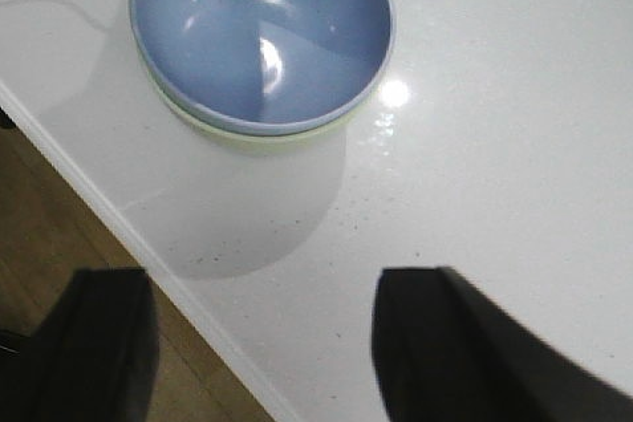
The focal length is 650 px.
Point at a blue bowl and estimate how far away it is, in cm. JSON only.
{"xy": [259, 17], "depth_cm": 38.8}
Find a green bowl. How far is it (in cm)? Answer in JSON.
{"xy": [287, 138], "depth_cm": 31.9}
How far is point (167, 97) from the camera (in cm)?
32.9
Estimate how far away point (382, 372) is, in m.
0.107
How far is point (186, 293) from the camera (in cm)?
33.8
